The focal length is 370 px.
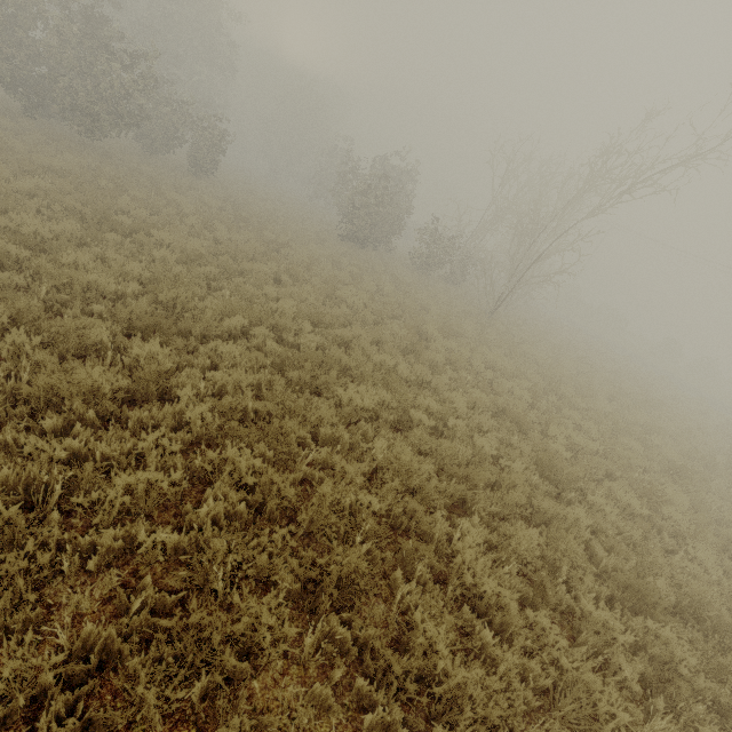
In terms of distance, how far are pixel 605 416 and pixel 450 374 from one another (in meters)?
5.92

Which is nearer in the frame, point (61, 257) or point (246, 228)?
point (61, 257)

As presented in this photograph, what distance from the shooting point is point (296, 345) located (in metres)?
8.58

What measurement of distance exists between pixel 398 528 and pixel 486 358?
9.28 metres

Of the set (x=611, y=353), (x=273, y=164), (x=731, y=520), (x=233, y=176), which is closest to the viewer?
(x=731, y=520)

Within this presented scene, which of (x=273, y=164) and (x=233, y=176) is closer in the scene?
(x=233, y=176)

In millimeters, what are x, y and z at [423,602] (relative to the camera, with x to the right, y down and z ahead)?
(637, 2604, 4035)

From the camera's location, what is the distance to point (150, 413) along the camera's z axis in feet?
16.1

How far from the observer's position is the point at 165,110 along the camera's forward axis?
2236cm

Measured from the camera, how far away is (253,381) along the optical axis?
640 centimetres

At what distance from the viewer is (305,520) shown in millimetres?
4320

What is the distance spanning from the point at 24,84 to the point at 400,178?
22.7m

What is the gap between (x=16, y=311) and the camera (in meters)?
5.08

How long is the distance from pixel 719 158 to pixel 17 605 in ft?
79.2

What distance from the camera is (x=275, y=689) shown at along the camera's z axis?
10.1ft

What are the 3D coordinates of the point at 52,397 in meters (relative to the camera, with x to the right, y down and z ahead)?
(-3.67, 0.37, 4.27)

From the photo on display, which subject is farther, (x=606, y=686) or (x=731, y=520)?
(x=731, y=520)

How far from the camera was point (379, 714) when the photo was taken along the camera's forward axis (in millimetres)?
3037

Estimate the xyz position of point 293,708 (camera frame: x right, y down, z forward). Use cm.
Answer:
(-60, 281, 301)

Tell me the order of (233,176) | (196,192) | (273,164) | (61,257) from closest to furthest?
(61,257) < (196,192) < (233,176) < (273,164)

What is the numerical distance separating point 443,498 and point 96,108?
74.1 ft

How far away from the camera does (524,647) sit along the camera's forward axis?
4133 mm
